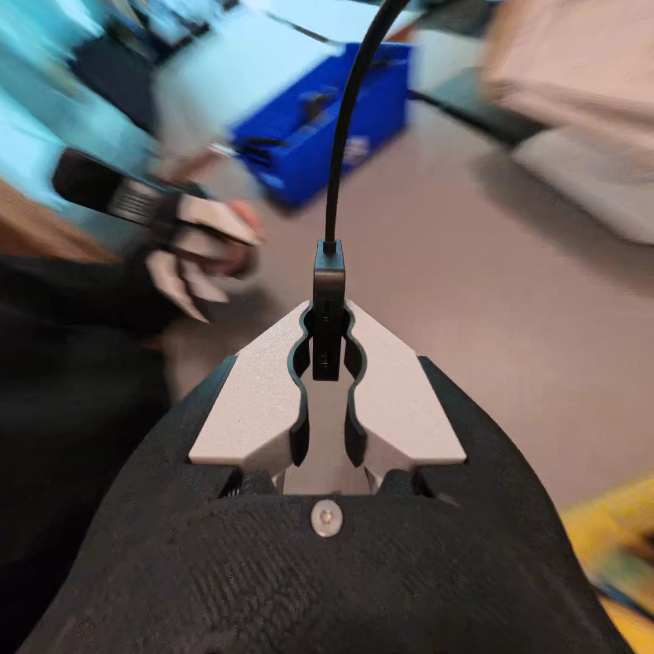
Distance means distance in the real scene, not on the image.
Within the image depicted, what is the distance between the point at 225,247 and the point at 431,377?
288 millimetres

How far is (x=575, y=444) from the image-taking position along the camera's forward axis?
0.739 ft

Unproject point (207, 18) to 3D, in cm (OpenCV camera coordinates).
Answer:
(-88.4, -227.8, 202.6)

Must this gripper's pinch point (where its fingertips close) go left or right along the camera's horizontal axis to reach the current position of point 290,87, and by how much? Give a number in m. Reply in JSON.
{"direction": "left", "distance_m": 0.071}

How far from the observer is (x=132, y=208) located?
0.282m

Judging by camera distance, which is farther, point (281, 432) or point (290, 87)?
point (290, 87)

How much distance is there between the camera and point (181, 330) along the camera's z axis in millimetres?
442

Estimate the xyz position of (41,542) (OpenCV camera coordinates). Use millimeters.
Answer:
(-223, 168, 214)

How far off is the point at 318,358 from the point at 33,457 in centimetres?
27.2

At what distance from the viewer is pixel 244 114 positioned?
2.445ft

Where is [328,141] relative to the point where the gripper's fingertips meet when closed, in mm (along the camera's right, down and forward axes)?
(2, -277, 279)

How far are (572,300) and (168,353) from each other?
521 millimetres

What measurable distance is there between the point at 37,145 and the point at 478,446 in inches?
229.11

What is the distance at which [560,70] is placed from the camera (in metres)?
0.250

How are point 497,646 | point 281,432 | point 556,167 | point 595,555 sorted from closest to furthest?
point 497,646, point 281,432, point 595,555, point 556,167

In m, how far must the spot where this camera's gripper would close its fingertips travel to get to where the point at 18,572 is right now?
0.302

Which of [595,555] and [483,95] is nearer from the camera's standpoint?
[595,555]

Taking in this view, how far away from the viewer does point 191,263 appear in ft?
0.988

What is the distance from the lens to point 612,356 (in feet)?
0.798

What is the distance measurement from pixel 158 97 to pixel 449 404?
5.539 feet

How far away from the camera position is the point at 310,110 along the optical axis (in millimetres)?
492

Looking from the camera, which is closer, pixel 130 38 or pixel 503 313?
pixel 503 313

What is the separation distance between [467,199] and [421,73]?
0.406m

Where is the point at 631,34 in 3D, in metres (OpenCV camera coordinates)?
(0.233, -0.224, 0.210)

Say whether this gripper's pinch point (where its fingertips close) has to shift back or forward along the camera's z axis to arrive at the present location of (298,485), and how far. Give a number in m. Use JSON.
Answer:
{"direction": "forward", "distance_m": 0.125}

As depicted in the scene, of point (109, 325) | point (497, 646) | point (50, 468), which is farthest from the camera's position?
point (109, 325)

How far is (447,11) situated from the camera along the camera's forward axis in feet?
7.623
